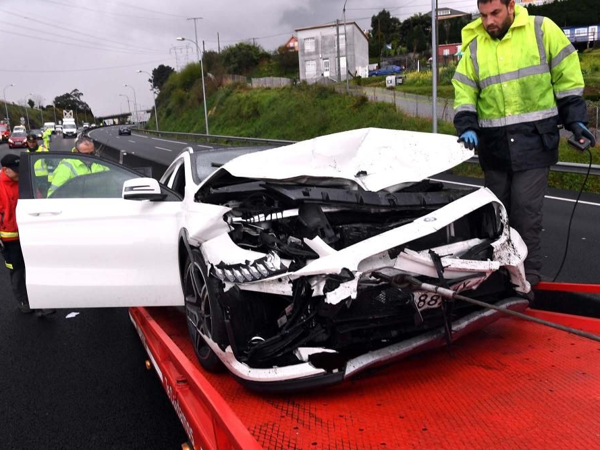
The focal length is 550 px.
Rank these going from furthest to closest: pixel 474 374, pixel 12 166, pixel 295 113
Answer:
pixel 295 113 > pixel 12 166 > pixel 474 374

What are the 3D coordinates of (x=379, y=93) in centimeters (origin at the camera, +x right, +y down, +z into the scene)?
(529, -876, 3667)

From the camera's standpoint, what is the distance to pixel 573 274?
5801 millimetres

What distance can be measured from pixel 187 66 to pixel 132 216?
79296 mm

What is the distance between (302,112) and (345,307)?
37019 millimetres

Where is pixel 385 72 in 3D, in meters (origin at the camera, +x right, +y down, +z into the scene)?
(9.99, -17.81, 64.32)

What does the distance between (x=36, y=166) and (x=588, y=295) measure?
447cm

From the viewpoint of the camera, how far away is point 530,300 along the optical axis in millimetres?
3388

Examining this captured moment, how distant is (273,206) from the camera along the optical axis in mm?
3493

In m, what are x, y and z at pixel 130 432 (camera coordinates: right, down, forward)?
(-1.05, 1.29, 3.38)

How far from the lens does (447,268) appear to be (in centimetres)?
289

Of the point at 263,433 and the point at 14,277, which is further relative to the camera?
the point at 14,277

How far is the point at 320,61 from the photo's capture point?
70.3 meters

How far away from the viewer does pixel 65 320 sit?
5700mm

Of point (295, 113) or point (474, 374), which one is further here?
point (295, 113)

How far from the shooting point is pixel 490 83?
3.88 metres

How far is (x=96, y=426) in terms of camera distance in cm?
348

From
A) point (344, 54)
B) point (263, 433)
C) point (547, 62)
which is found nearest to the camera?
point (263, 433)

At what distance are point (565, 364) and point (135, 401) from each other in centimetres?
276

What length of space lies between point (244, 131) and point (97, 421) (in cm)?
4318

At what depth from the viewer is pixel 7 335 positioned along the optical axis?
528cm

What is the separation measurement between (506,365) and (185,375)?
6.00 ft

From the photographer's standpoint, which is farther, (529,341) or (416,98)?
(416,98)
